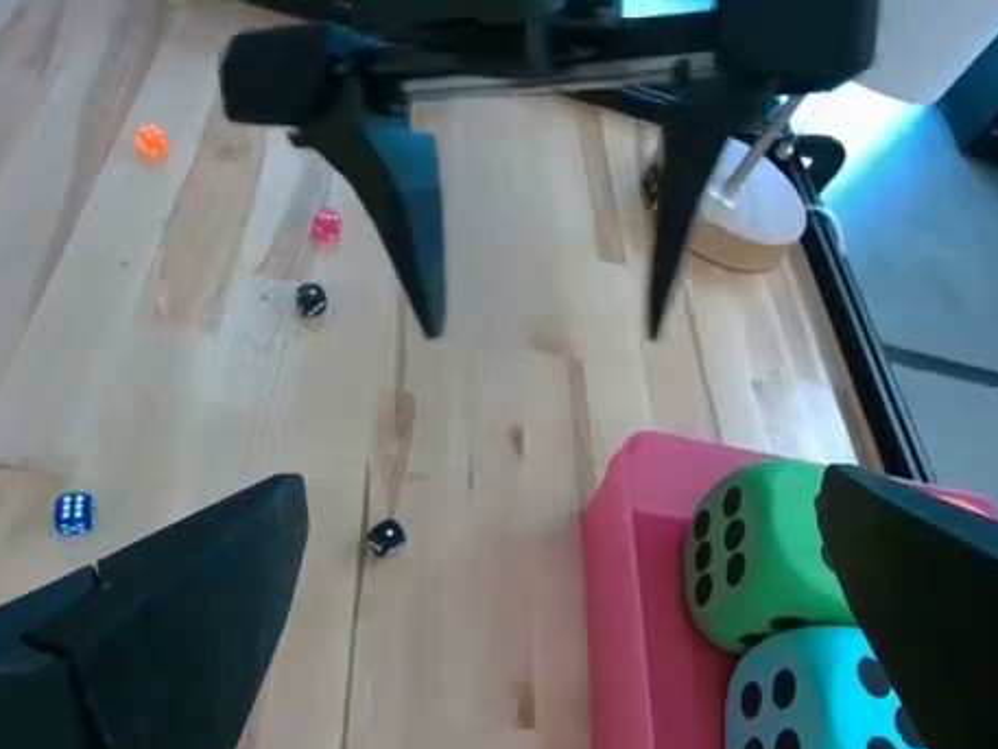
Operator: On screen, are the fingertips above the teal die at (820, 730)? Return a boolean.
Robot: true
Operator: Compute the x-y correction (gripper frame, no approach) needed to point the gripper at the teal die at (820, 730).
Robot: 4.5 in to the right and 7.0 in down
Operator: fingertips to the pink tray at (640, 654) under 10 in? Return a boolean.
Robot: true
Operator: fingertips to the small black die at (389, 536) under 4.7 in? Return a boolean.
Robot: false
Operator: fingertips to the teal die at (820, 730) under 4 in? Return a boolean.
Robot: false
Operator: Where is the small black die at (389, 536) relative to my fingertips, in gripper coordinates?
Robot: 2.8 in to the left, 5.1 in down and 7.8 in forward
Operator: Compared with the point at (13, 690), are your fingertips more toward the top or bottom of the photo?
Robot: top
